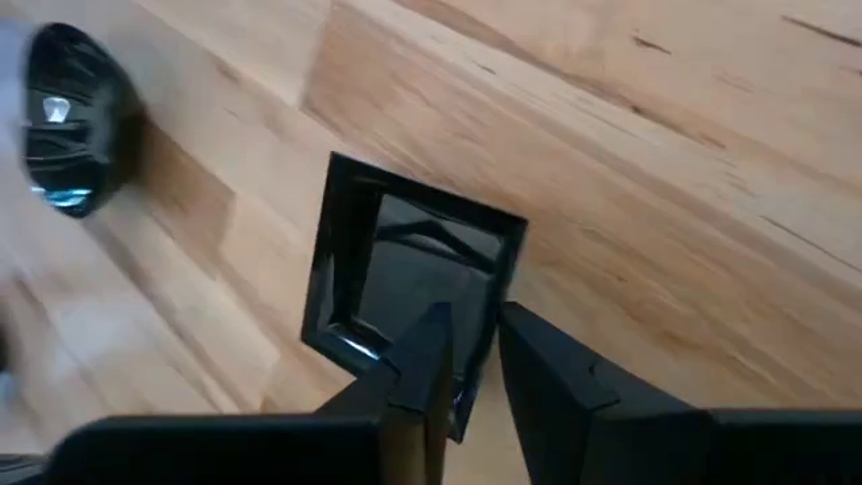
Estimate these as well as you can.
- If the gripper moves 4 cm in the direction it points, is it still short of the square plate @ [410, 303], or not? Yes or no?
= no
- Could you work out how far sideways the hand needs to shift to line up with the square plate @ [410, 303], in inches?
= left by 0.8
